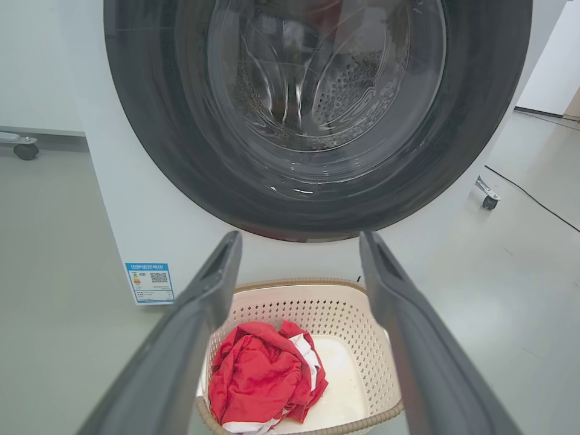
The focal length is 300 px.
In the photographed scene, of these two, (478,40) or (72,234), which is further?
(72,234)

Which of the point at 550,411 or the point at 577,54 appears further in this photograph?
the point at 577,54

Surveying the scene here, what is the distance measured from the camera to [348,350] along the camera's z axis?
0.553 meters

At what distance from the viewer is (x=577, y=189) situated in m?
1.487

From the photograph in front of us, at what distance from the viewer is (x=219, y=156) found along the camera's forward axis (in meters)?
0.398

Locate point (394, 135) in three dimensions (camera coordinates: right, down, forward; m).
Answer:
(0.157, -0.122, 0.439)

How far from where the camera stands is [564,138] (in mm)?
2339

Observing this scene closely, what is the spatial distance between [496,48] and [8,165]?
132.0 centimetres

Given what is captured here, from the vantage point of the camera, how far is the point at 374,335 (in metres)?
0.504

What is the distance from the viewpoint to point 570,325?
710 mm

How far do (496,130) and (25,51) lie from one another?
128.3 cm

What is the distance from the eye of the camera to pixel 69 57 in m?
0.321

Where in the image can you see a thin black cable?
(564, 221)

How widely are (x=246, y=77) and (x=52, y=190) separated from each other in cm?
82.6

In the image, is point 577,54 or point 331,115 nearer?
point 331,115

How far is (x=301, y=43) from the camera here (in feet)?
1.238

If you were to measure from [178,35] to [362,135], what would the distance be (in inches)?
10.74

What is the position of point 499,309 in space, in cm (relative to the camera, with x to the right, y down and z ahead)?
(54.7, 23.8, 72.8)
